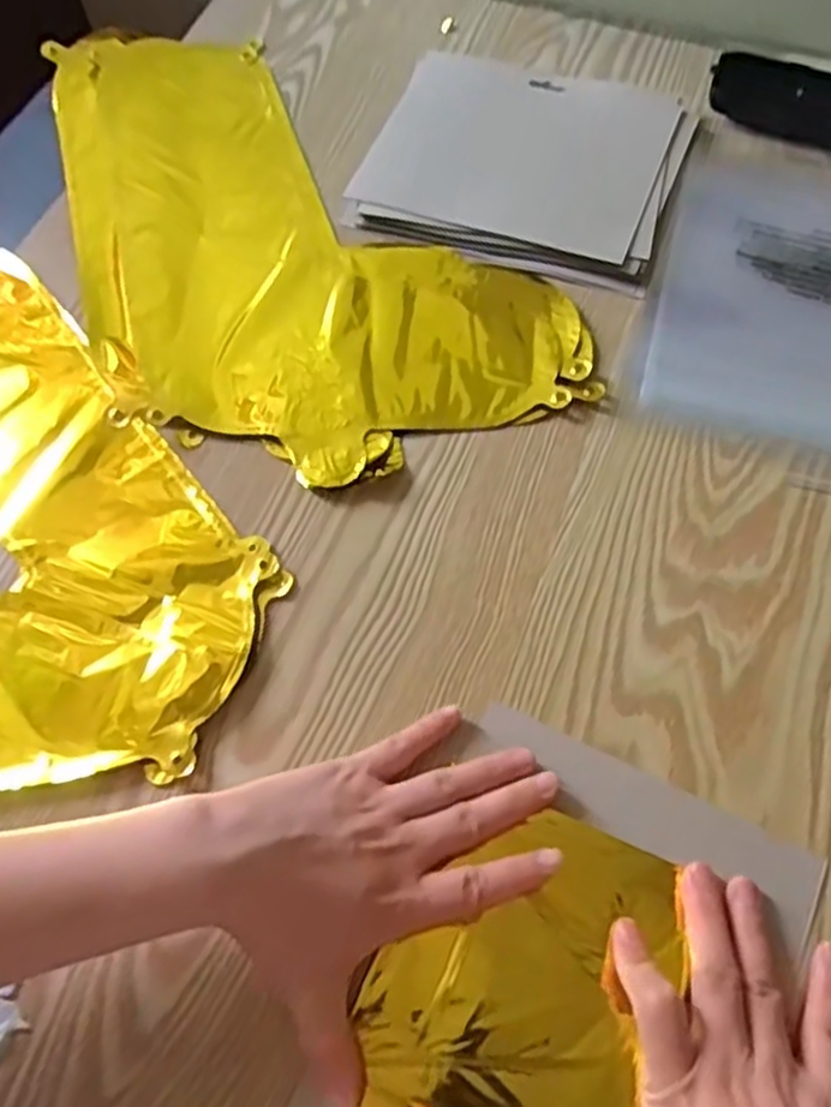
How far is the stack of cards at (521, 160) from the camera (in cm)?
57.3
